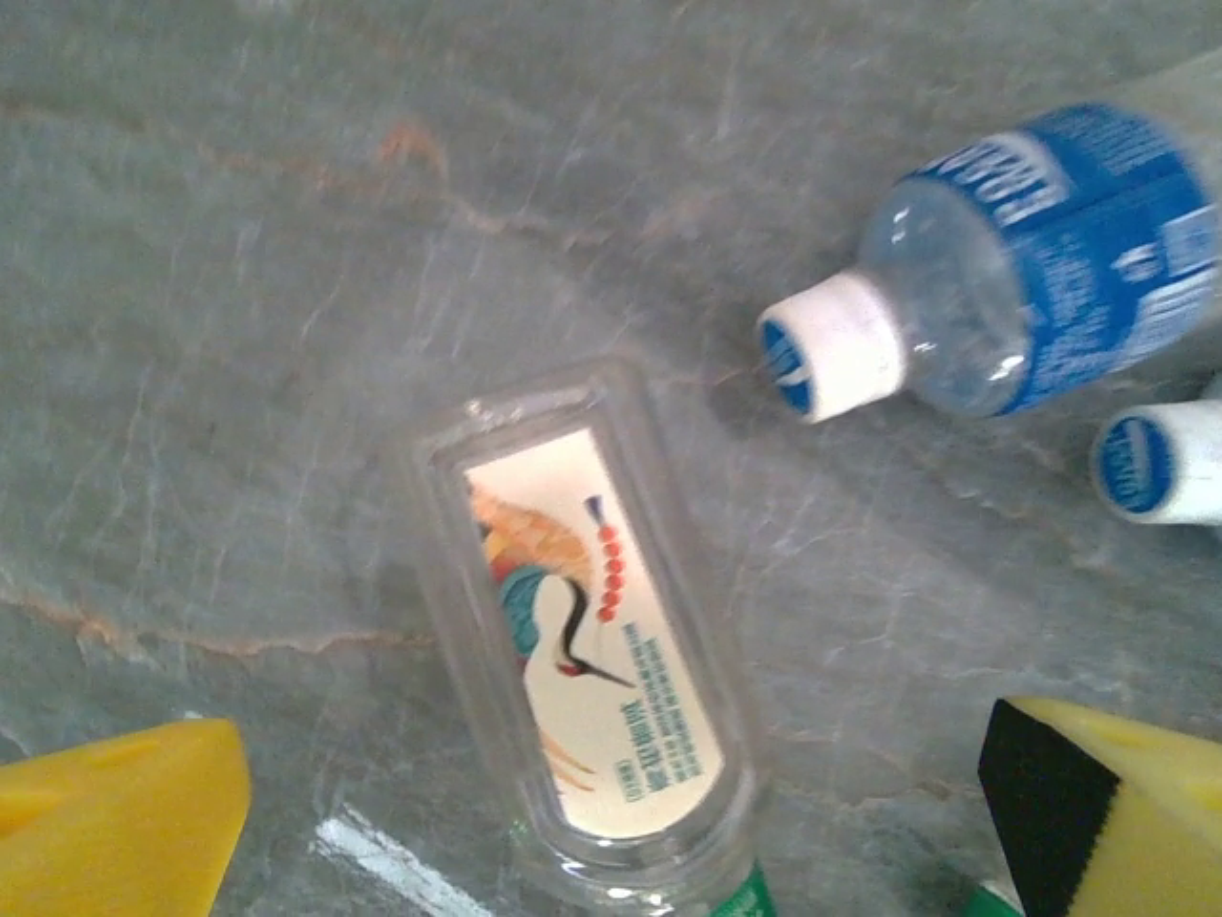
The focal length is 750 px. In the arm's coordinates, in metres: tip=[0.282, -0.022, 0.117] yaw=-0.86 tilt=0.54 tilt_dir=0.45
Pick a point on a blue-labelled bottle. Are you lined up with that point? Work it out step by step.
Blue-labelled bottle: at (1012, 258)
Where the gripper would land: (575, 661)
Offset right in the picture ≈ 0.091 m
Offset up in the picture ≈ 0.079 m
Picture right, in the arm's axes = (cos(yaw), sin(yaw)) = (cos(-0.86), sin(-0.86)) = (0.652, -0.758)
Picture up, in the arm's axes = (-sin(yaw), cos(yaw)) = (0.758, 0.652)
Move = offset right × picture right + offset up × picture up = 0.091 × (0.652, -0.758) + 0.079 × (0.758, 0.652) = (0.119, -0.017) m
Goal = tip + move = (0.282, -0.022) + (0.119, -0.017) = (0.401, -0.039) m
Distance to move = √(0.119² + (-0.017)²) = 0.120 m
Lined up (within 0.02 m)? 0.120 ≥ 0.02, so no
